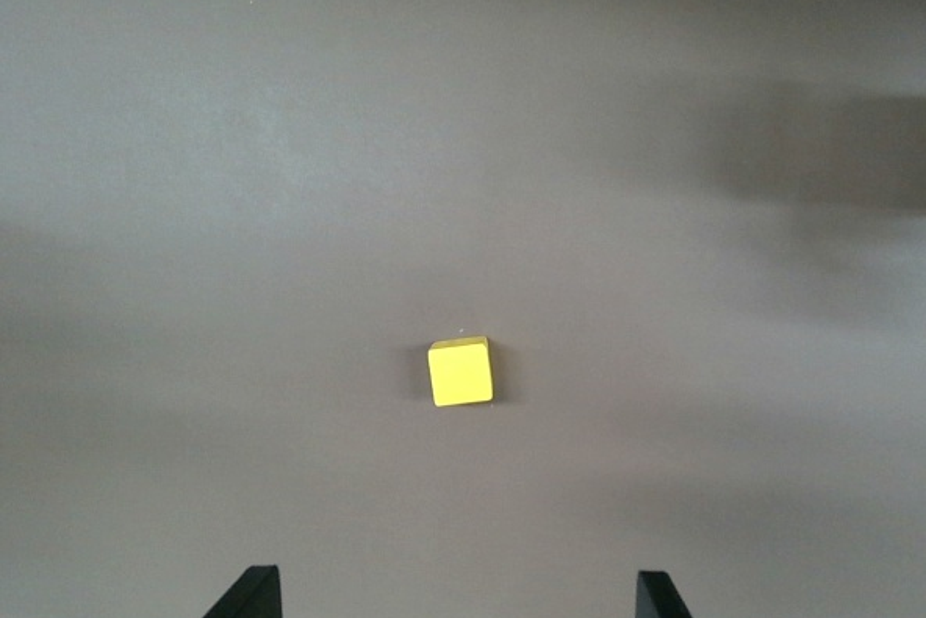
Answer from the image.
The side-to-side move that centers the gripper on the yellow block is 1 in to the left.
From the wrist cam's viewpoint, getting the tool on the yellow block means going up.
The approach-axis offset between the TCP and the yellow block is 14 in.
